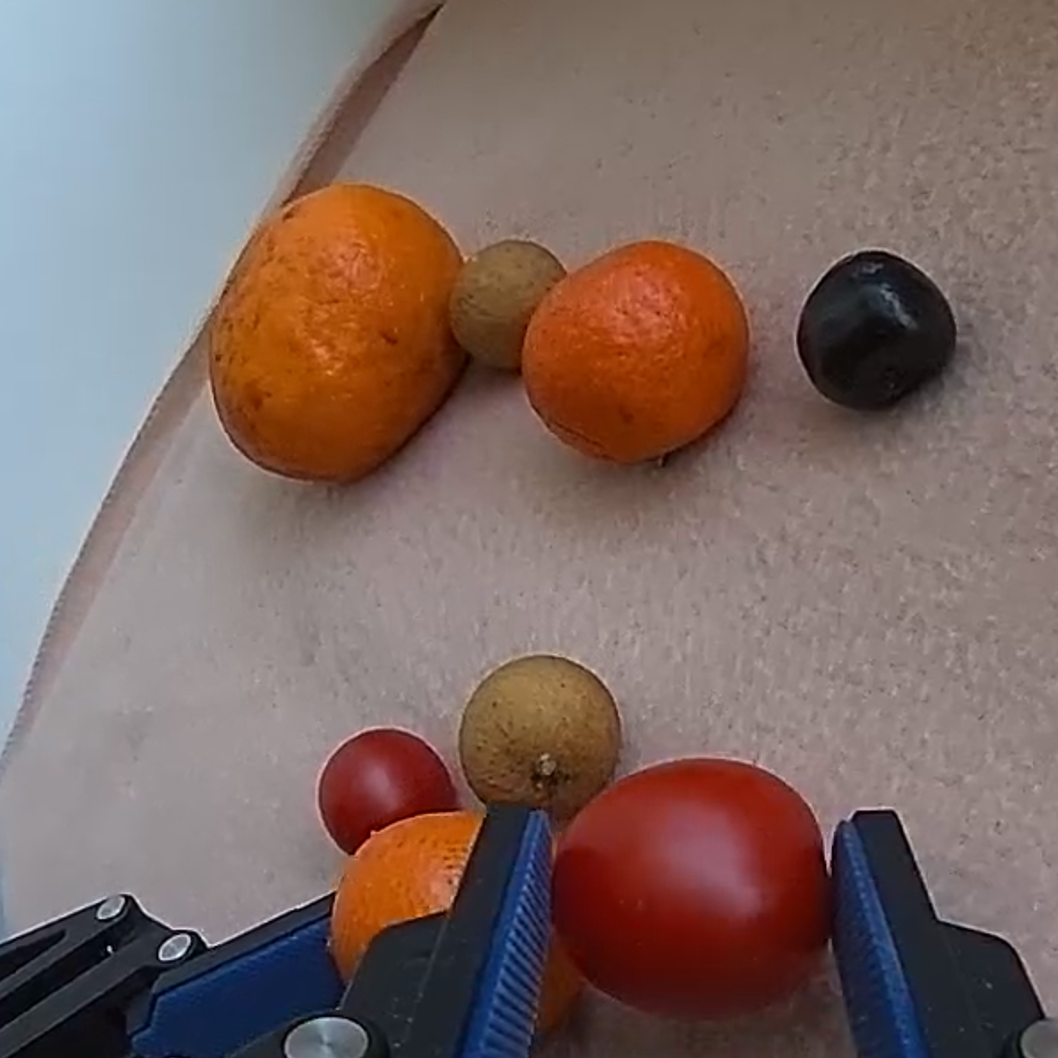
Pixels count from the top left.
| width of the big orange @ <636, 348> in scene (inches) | 1.6 |
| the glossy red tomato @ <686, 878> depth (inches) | 4.6 |
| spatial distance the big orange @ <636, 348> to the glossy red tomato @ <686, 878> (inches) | 3.7 |
